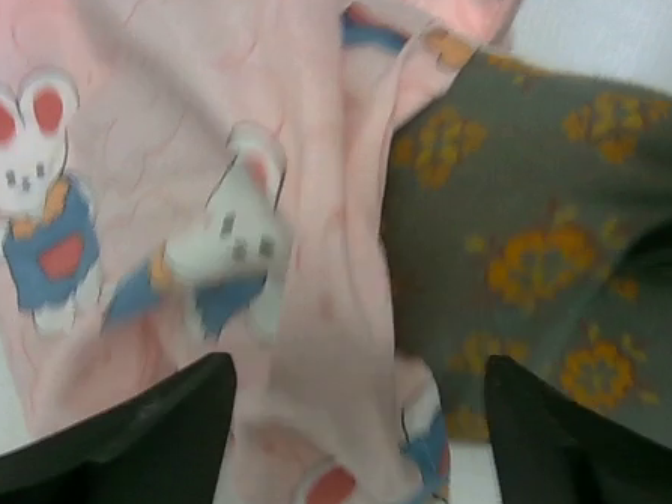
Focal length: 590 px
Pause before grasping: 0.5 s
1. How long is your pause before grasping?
My pause before grasping is 0.5 s.
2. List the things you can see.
I can see a pink rabbit-print fabric, a dark grayish-green floral fabric, a pale surface underneath, and two dark gripper fingers.
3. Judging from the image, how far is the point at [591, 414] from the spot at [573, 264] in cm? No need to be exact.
Approx. 5 cm.
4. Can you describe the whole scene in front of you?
I see two pieces of patterned fabric lying on a pale surface. The one on the left is pink with white cartoon rabbits dressed in blue, and the one on the right is dark grayish green with yellow-orange flowers. Two dark gripper fingers reach in from the bottom of the slightly blurry view.
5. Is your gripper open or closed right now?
My gripper is open, with a wide gap between its two dark fingers.
